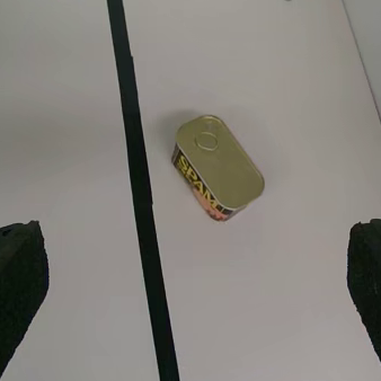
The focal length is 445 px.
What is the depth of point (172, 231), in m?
0.45
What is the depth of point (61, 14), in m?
0.50
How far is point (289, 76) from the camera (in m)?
0.55
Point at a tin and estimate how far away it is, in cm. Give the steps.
Position in the image: (223, 167)
Endpoints: (184, 122), (244, 207)
Span in the image = sqrt((244 - 184)^2 + (207 - 122)^2) = 104 px
Real span ≈ 10.3 cm
Distance from the camera = focal length * real span / span in the image = 445 * 10.3 / 104 = 44.1 cm
